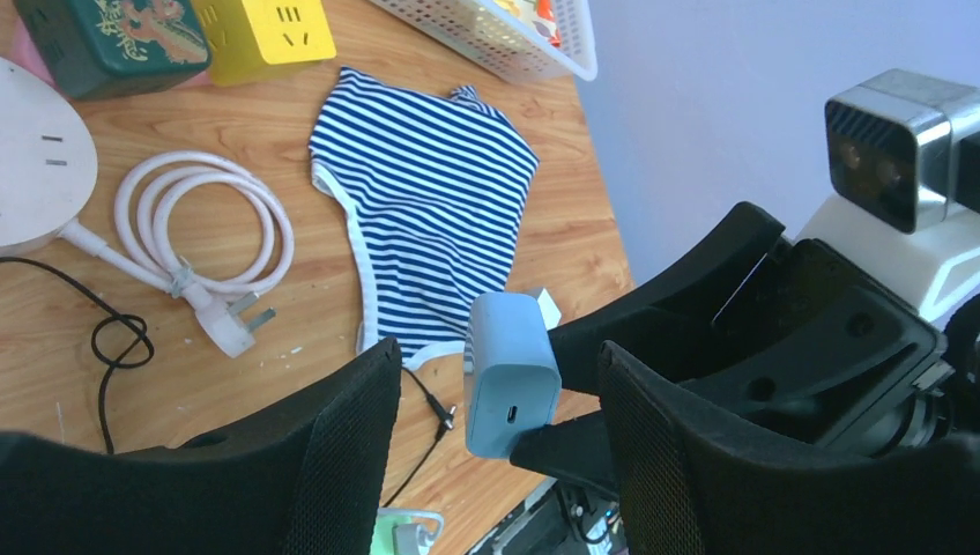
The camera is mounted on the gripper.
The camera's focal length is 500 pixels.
Q: Which way is the green dragon-printed box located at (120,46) from the gripper, left or right?
A: left
Q: Pick whichever of the round white socket hub and the grey-blue charger plug is closer to the fingertips.
A: the grey-blue charger plug
Q: How far back from the lens is the green dragon-printed box?
A: 231mm
